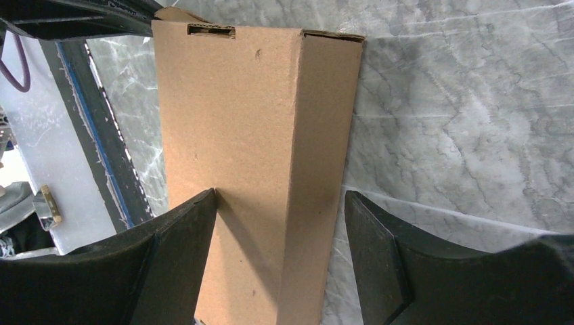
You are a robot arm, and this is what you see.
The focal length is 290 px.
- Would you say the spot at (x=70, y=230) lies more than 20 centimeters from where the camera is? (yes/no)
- yes
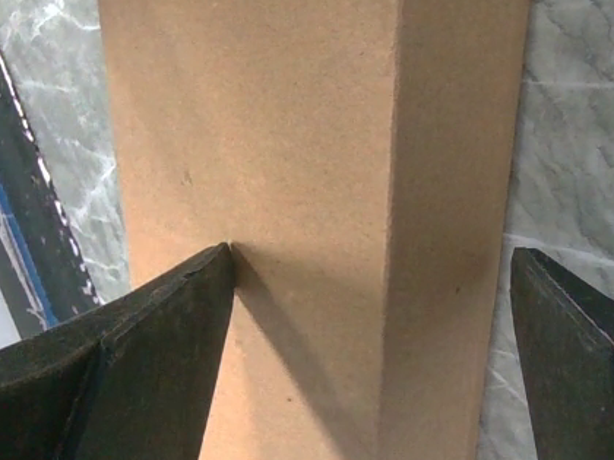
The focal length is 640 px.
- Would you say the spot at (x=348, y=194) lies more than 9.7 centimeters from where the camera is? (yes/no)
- yes
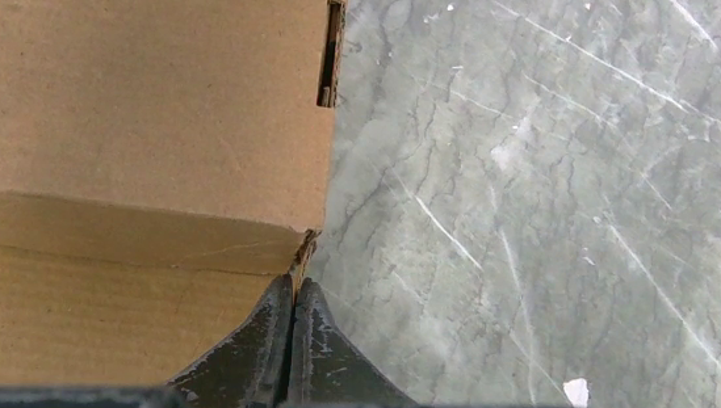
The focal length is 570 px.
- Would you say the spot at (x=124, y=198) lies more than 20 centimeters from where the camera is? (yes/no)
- no
